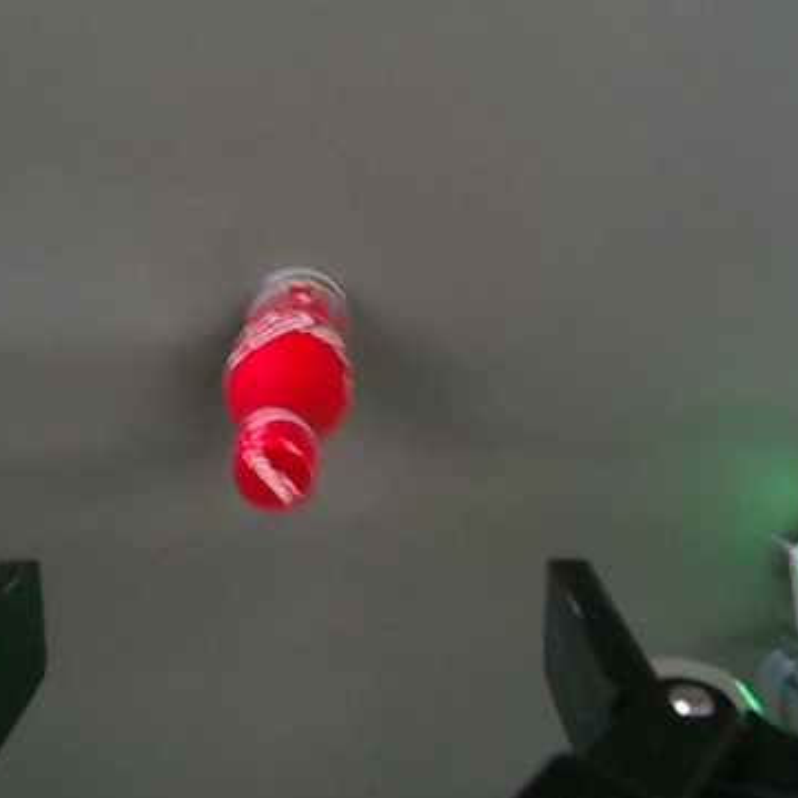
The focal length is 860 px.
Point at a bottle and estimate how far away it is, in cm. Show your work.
Location: (287, 369)
Edge pixels: (224, 389), (351, 389)
Apparent size = 351 − 224 = 127 px
Real size ≈ 5.2 cm
Depth = focal length × real size / apparent size = 860 × 5.2 / 127 = 35.2 cm
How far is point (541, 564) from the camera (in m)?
0.487
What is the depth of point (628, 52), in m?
0.416
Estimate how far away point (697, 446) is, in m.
0.470
